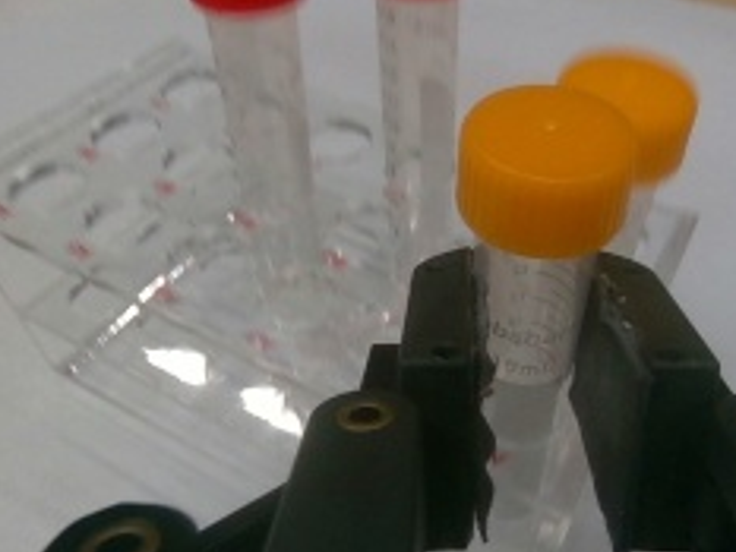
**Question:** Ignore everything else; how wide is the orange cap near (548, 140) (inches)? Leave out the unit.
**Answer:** 0.6

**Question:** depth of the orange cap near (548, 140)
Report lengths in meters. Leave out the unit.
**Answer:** 0.064

